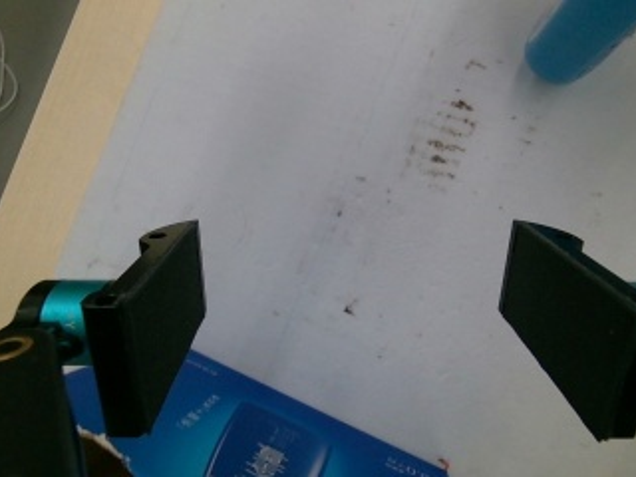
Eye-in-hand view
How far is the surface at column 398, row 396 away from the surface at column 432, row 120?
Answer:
21.6 centimetres
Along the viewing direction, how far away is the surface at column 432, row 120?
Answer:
33.5 centimetres
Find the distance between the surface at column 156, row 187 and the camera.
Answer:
36.3 centimetres
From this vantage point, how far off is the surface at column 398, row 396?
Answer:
33.3 centimetres
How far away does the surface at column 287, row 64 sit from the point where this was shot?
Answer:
35.1 centimetres
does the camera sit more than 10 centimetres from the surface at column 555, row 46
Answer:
Yep
